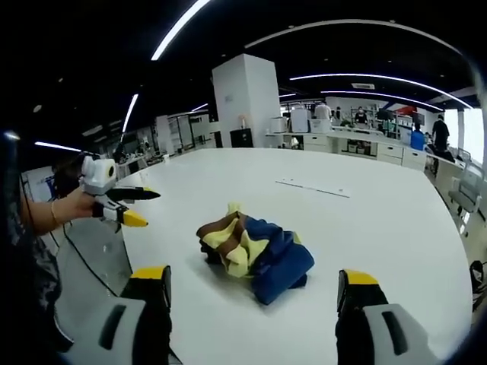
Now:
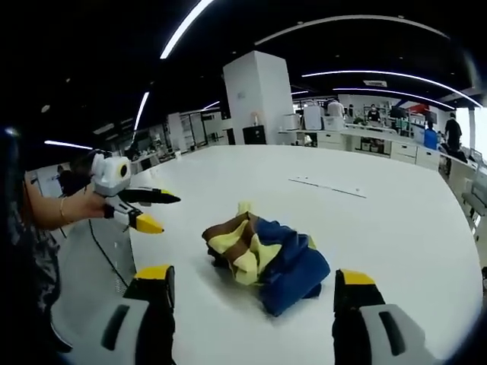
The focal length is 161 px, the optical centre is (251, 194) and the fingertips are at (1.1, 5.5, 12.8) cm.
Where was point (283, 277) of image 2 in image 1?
[271, 269]
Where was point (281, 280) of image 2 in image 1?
[269, 272]
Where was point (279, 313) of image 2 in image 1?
[269, 302]
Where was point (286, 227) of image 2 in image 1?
[273, 224]
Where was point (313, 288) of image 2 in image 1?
[299, 279]
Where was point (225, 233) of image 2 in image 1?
[218, 230]
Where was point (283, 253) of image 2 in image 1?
[270, 247]
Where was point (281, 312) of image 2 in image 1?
[271, 300]
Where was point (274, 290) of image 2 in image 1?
[263, 281]
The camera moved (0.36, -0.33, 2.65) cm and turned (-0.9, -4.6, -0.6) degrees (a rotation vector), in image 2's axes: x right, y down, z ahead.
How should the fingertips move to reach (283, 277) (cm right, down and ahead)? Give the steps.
Match in image 1: (271, 269)
Lens distortion: too large to triangulate
Depth ≈ 19.1 cm
Right of the camera ≈ 4.3 cm
Down from the camera ≈ 11.1 cm
From the fingertips = (right, down, depth) - fingertips = (4.3, 11.1, 19.1) - (1.1, 5.5, 12.8) = (3.2, 5.6, 6.3) cm
If I closed now, would that point be between the fingertips? no
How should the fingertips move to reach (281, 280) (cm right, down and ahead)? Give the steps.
Match in image 1: (269, 272)
Lens distortion: too large to triangulate
Depth ≈ 18.8 cm
Right of the camera ≈ 3.9 cm
Down from the camera ≈ 11.4 cm
From the fingertips = (right, down, depth) - fingertips = (3.9, 11.4, 18.8) - (1.1, 5.5, 12.8) = (2.8, 5.9, 6.0) cm
If I closed now, would that point be between the fingertips? no
